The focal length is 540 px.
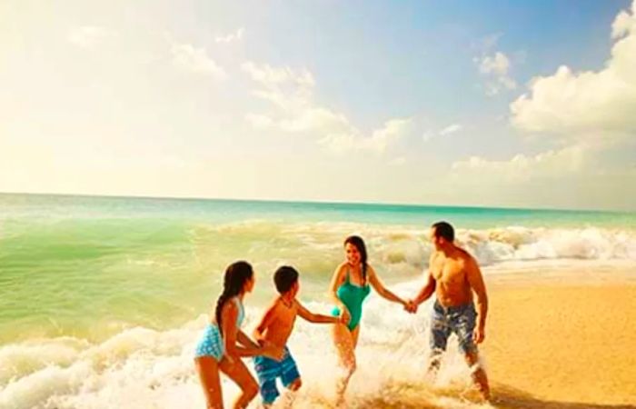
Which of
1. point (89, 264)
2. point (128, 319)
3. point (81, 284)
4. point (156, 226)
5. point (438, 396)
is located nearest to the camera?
point (438, 396)

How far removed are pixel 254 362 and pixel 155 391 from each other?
2.50 metres

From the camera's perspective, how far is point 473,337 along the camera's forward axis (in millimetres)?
5824

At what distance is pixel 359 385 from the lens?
6.17 metres

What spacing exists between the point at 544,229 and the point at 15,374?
31350mm

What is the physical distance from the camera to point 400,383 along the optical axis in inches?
251

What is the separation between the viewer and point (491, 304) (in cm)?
1193

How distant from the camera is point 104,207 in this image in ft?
203

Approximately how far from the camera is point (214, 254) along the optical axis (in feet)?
72.5

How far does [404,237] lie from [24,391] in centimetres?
2256

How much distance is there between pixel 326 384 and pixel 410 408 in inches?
39.8

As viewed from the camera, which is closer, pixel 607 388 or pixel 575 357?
pixel 607 388

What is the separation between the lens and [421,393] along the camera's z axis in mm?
6160

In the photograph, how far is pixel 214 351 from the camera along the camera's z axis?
14.8 feet

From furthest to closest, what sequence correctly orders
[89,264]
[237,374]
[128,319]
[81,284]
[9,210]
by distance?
[9,210], [89,264], [81,284], [128,319], [237,374]

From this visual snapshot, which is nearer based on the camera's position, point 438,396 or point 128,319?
point 438,396

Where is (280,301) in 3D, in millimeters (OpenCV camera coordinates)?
(-347, 891, 4930)

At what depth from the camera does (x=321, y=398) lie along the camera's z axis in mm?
5918

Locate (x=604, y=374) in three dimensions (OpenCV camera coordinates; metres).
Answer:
(3.83, 2.28, 7.16)

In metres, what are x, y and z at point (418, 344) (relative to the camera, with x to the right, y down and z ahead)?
(1.55, 2.16, 8.25)

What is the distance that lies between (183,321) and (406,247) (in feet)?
47.0

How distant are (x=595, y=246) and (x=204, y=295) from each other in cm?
2042

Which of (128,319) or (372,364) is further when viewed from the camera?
(128,319)
